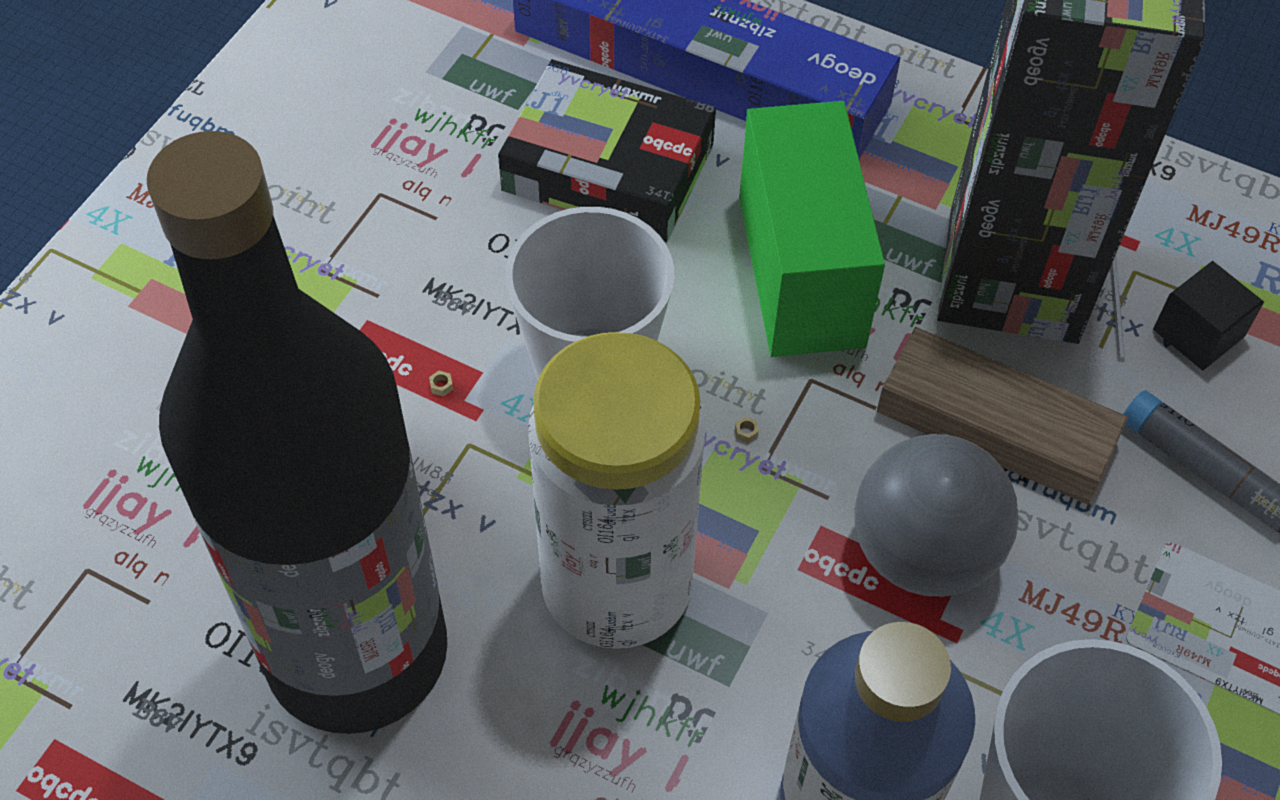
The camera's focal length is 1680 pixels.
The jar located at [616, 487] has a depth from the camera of 580 millimeters.
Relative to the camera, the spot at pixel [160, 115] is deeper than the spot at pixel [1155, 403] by 996 millimeters.
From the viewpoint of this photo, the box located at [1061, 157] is 678 millimeters away.
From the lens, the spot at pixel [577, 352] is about 596 millimeters away.
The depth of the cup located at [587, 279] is 751 millimeters.
